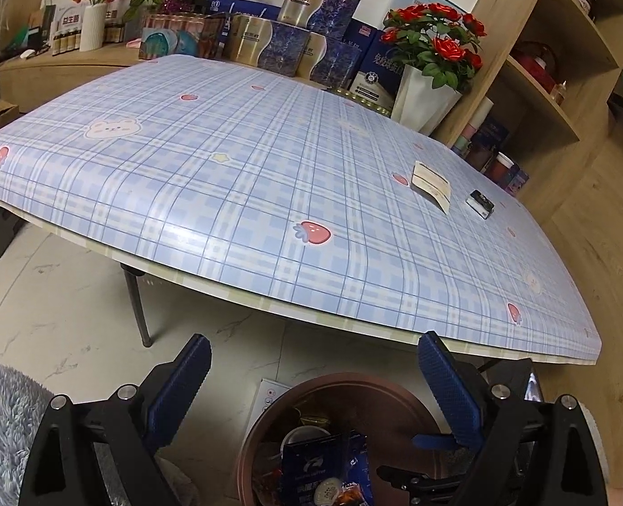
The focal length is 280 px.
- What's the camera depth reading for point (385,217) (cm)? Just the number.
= 27.3
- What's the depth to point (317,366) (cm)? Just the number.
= 66.0
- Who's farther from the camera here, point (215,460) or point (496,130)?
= point (496,130)
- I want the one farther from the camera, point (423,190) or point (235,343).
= point (235,343)
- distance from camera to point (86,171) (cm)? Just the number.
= 16.7
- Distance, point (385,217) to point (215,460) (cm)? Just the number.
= 55.3
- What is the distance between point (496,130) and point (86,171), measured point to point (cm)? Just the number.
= 119.2
